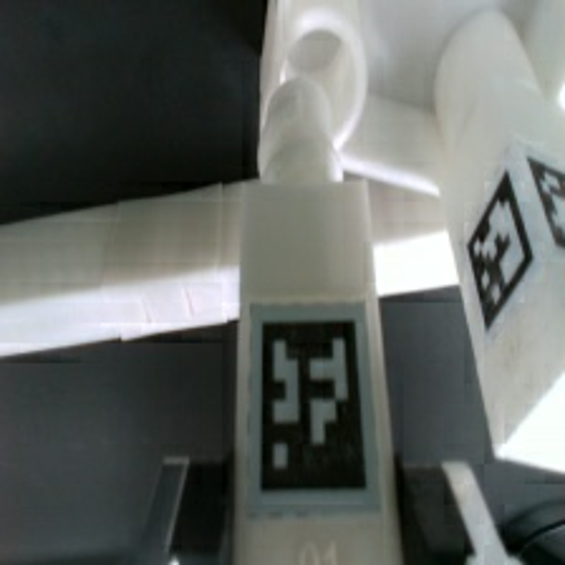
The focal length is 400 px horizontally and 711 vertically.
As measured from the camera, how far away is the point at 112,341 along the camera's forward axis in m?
0.236

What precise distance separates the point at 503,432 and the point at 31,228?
20.0 centimetres

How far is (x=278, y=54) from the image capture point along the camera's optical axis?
0.385 ft

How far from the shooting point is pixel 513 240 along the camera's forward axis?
0.374 feet

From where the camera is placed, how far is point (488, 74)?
0.135 metres

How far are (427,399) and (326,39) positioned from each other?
0.176 m

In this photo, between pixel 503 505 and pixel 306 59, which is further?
pixel 503 505

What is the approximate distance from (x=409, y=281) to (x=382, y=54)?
0.055m

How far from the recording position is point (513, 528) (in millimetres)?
368

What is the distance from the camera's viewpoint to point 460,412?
28.0cm

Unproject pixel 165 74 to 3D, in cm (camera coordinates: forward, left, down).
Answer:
(16.2, 4.9, -4.6)

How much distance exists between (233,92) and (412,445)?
21.0cm

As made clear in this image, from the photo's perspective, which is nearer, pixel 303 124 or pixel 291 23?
pixel 303 124

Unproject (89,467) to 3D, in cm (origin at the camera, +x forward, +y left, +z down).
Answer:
(30.1, 14.8, 8.0)

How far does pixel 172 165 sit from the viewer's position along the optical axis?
18.2 cm

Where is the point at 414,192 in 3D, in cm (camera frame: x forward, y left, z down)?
(16.6, -5.3, -2.0)

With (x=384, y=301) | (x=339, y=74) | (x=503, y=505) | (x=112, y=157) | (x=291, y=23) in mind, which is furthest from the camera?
(x=503, y=505)

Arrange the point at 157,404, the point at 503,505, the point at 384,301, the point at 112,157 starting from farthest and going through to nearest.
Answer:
the point at 503,505, the point at 157,404, the point at 384,301, the point at 112,157

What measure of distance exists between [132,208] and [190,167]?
3.1 cm

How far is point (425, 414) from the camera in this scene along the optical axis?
28.0cm

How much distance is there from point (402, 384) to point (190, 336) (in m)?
0.137

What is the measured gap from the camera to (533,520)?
36.3 cm

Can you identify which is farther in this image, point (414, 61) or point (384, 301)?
point (384, 301)
